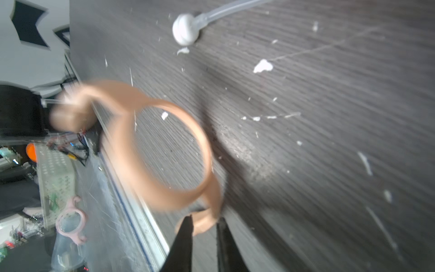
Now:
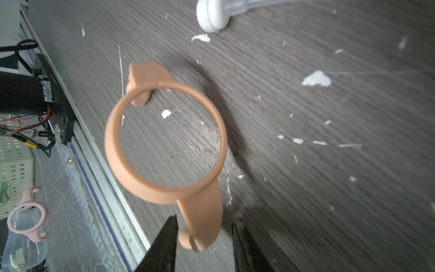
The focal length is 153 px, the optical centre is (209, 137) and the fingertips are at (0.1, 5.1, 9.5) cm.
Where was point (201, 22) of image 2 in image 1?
[177, 39]
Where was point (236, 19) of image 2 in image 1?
[204, 32]
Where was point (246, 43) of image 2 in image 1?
[213, 49]
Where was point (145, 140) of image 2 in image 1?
[152, 140]
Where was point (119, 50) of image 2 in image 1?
[130, 71]
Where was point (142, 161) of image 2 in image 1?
[151, 158]
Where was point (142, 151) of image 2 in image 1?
[150, 150]
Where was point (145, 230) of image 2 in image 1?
[157, 220]
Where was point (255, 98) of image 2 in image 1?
[223, 90]
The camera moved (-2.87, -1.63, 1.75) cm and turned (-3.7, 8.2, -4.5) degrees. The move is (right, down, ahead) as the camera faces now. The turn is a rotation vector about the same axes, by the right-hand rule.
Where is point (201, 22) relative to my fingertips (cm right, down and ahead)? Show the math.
In image 1: (177, 39)
Lens distortion: small
With the camera's turn undone = (177, 39) rotated by (3.7, -8.2, 4.5) degrees = (160, 17)
Shift in x = 160 − 201 = -41 px
Pixels from centre = 160 − 209 = -49 px
Depth = (focal length × move right − pixels from centre × move ahead) ÷ shift = (153 × (-2.87) − (-49) × 1.75) ÷ (-41) = (-439.11 − (-85.75)) ÷ (-41) = -353.36 ÷ (-41) = 8.6 cm
Right of the camera ≈ -0.4 cm
Down from the camera ≈ -6.0 cm
From the fingertips = (right, down, depth) − fingertips = (-0.4, -6.0, 8.6) − (0.1, 5.1, 9.5) = (-0.5, -11.1, -0.9) cm
If I closed now, would that point be between the fingertips? no
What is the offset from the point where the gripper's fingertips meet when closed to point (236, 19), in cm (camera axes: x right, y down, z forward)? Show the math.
In image 1: (204, 32)
Lens distortion: small
With the camera's turn undone = (204, 32) rotated by (3.7, -8.2, 4.5) degrees = (190, 14)
Shift in x = 190 − 236 = -46 px
Pixels from centre = 190 − 209 = -19 px
Depth = (focal length × move right − pixels from centre × move ahead) ÷ shift = (153 × (-2.87) − (-19) × 1.75) ÷ (-46) = (-439.11 − (-33.25)) ÷ (-46) = -405.86 ÷ (-46) = 8.8 cm
Right of the camera ≈ 1.6 cm
Down from the camera ≈ -6.4 cm
From the fingertips = (right, down, depth) − fingertips = (1.6, -6.4, 8.8) − (0.1, 5.1, 9.5) = (1.5, -11.5, -0.7) cm
If I closed now, would that point be between the fingertips? no
